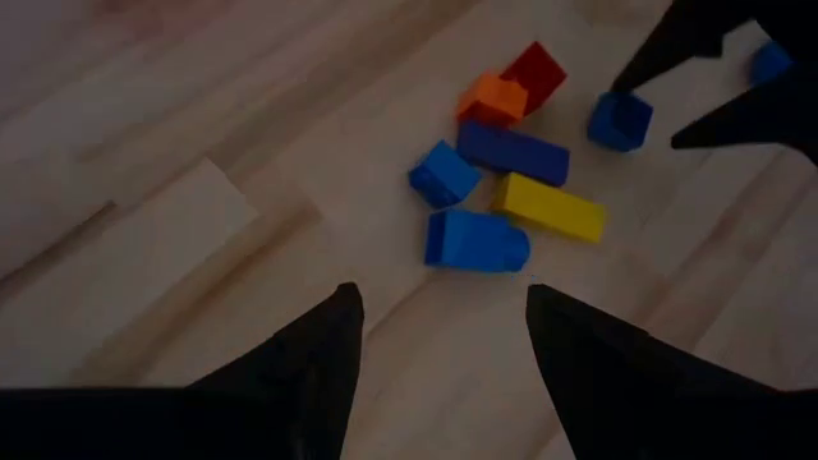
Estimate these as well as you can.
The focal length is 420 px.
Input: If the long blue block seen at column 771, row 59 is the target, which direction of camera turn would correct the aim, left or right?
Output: right
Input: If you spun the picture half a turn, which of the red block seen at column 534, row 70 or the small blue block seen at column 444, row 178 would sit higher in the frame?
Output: the small blue block
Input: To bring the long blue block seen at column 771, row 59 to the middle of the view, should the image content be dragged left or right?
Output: left
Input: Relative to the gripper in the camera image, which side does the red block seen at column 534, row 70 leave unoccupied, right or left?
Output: left
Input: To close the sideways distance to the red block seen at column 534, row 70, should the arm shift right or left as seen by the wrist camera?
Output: right
